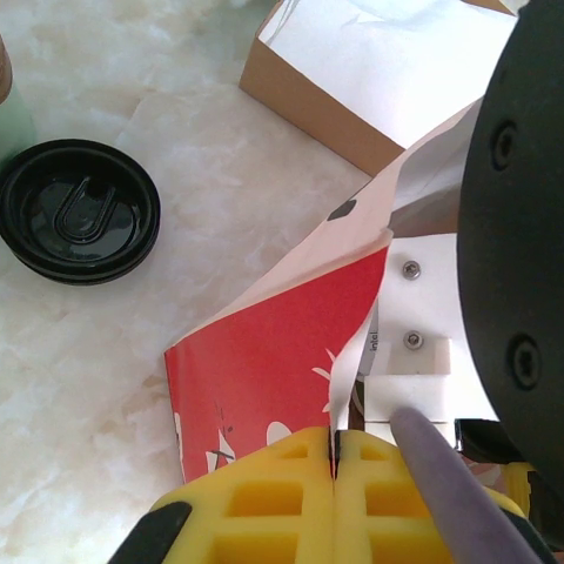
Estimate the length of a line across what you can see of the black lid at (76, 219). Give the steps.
Physical size ≈ 9.0 cm
Edge pixels: (76, 140), (76, 283)
Apparent size = 283 - 140 = 143 px
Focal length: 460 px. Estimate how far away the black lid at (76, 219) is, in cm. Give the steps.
Depth = focal length * physical size / apparent size = 460 * 9.0 / 143 = 29.0 cm
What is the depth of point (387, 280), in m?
0.134
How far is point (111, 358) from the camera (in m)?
0.295
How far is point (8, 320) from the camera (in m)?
0.279
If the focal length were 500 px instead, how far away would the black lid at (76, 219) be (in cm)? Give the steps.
Depth = focal length * physical size / apparent size = 500 * 9.0 / 143 = 31.5 cm
